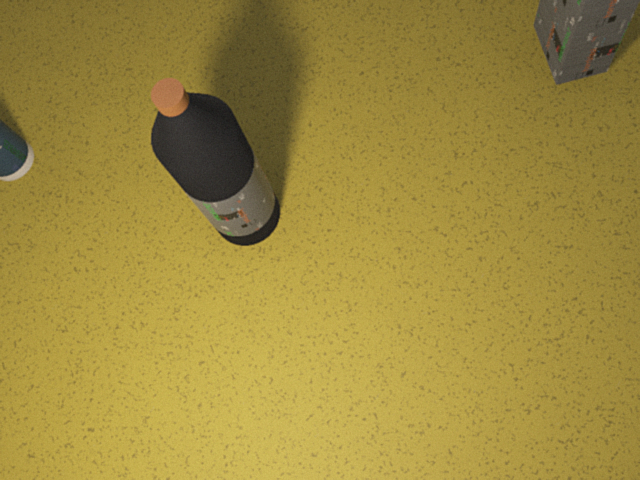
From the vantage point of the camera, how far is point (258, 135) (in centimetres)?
95.9

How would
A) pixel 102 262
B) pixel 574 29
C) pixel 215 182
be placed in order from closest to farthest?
pixel 215 182
pixel 574 29
pixel 102 262

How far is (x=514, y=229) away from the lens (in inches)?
34.36

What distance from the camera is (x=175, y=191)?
95.0 centimetres

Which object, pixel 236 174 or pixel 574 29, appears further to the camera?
pixel 574 29

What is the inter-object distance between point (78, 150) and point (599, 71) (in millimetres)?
702

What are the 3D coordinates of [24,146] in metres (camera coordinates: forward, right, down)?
(0.973, -0.402, -0.127)

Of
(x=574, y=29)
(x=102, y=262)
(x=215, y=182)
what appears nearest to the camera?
(x=215, y=182)

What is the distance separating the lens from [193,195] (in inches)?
29.83

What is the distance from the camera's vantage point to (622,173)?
2.876 feet

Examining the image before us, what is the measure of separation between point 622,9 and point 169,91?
50.9 centimetres

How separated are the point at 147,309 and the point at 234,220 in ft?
0.595

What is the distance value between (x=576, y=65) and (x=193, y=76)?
50.9cm

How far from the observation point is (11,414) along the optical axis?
884 mm

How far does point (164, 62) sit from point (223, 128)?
0.382 m

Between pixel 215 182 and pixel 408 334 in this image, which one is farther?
pixel 408 334

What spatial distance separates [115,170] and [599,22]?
63.4cm

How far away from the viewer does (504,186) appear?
35.09 inches

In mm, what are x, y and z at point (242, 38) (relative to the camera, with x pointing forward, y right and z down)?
(1011, -110, -285)

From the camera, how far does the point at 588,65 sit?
894 mm

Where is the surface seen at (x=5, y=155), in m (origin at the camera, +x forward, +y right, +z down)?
(0.938, -0.413, -0.111)

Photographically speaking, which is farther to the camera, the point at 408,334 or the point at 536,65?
the point at 536,65

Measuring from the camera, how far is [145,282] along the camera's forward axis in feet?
3.002
